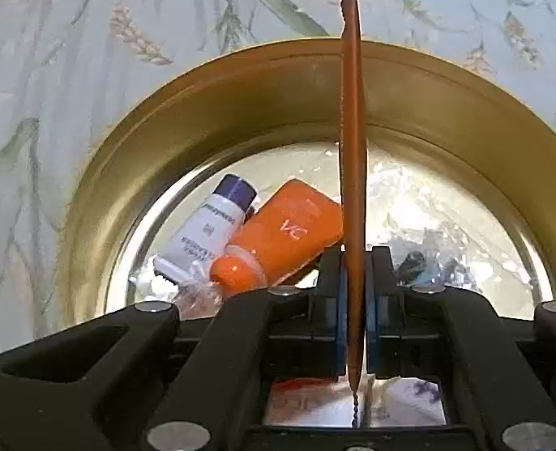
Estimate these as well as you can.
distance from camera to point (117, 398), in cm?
Approx. 7.6 centimetres.
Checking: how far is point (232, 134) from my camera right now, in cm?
Approx. 37.8 centimetres.
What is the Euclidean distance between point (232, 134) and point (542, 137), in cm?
Approx. 18.8 centimetres.
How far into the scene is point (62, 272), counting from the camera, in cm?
Approx. 26.6 centimetres.
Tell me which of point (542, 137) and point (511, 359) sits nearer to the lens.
Point (511, 359).
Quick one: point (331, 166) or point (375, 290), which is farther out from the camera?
Point (331, 166).
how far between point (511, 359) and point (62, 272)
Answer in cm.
Approx. 22.9 centimetres.
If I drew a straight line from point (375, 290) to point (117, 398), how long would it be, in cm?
Approx. 5.5 centimetres.
